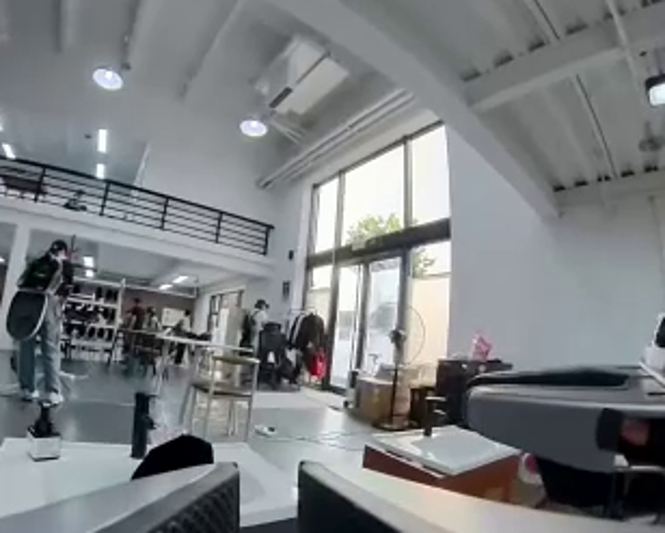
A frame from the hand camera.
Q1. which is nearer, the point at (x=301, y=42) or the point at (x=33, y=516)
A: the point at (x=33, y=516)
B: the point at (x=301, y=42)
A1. A: the point at (x=33, y=516)

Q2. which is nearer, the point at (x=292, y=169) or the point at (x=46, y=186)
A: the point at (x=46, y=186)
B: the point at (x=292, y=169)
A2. A: the point at (x=46, y=186)

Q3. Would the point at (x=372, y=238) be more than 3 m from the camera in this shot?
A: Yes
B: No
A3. A: Yes

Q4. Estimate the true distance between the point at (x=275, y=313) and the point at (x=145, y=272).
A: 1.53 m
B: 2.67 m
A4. B: 2.67 m

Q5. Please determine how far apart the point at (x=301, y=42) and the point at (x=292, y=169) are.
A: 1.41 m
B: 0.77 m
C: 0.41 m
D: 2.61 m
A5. D: 2.61 m

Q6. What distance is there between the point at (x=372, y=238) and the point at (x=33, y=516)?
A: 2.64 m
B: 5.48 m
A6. B: 5.48 m

